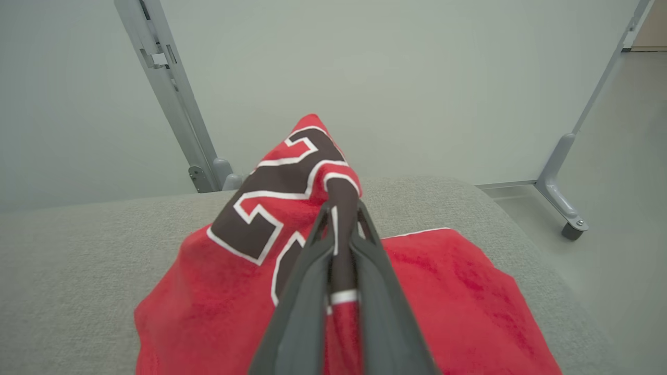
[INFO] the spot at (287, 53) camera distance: 20.4in.
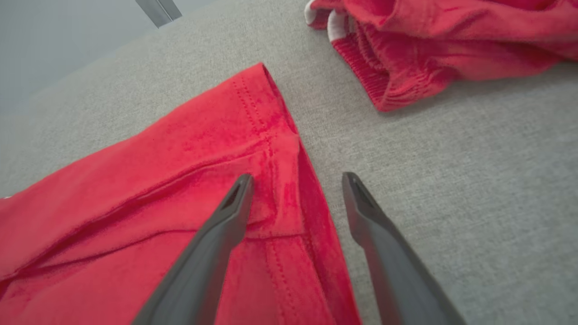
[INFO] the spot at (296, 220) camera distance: 4.1in.
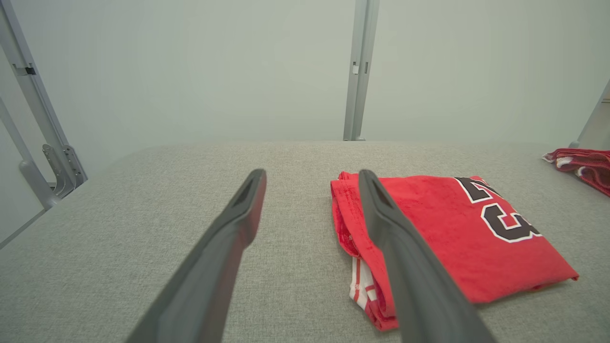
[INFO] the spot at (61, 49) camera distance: 26.1in.
